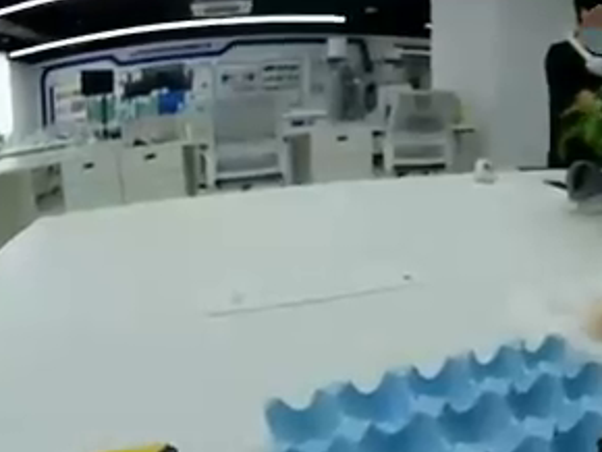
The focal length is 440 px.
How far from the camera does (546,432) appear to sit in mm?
195

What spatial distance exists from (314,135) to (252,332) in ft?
7.645

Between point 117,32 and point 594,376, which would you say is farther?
point 117,32

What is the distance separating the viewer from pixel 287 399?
0.316 metres

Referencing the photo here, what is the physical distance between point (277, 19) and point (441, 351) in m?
6.078

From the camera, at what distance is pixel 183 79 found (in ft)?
16.971

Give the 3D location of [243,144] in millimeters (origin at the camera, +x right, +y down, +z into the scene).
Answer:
(-338, -472, 2525)

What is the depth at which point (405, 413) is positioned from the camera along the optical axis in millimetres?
253

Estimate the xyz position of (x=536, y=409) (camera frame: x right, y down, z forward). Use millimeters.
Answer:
(150, 121, 240)

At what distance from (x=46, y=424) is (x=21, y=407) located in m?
0.042

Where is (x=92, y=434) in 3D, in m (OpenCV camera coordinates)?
(-0.163, 0.150, 0.277)

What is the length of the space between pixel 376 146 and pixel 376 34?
12.007 feet

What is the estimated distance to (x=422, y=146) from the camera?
281.5 centimetres

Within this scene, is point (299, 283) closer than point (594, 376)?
No

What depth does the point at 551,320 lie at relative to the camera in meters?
0.328

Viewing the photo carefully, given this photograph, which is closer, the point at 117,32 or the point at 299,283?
the point at 299,283

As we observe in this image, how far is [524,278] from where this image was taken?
480 millimetres

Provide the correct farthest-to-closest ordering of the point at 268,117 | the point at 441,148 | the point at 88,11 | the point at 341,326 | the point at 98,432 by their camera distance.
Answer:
the point at 88,11, the point at 441,148, the point at 268,117, the point at 341,326, the point at 98,432

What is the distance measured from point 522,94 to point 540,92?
0.572 ft

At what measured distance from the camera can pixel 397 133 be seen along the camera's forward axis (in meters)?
2.738

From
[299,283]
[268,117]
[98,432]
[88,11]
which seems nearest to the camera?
[98,432]

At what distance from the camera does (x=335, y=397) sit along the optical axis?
0.268m

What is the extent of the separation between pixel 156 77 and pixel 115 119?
29.59 inches
